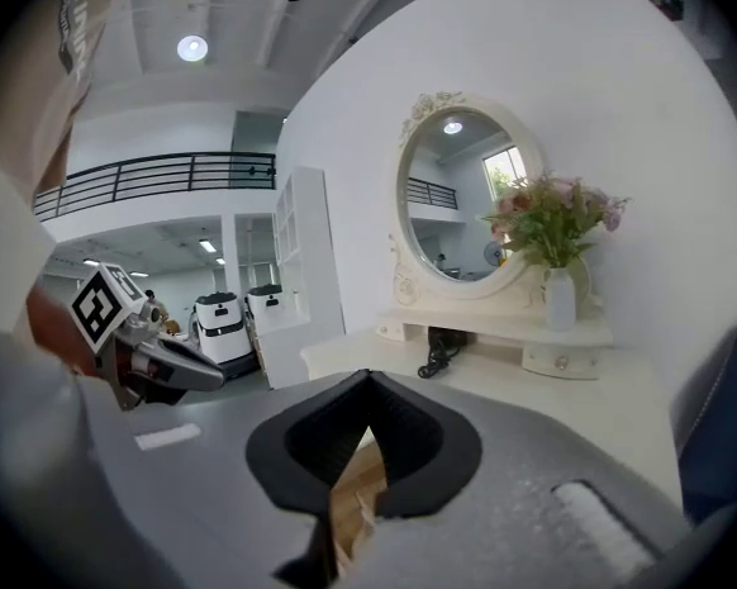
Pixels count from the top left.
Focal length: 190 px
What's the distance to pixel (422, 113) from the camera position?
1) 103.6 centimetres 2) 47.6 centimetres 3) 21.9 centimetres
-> 2
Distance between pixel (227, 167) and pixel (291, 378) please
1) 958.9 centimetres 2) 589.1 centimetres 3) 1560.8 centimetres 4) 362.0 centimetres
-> 4
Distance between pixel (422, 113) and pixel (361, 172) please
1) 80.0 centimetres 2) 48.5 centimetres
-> 2
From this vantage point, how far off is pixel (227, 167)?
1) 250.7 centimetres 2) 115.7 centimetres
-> 1
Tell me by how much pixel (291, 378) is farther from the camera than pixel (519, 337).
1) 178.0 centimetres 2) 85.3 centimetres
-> 2
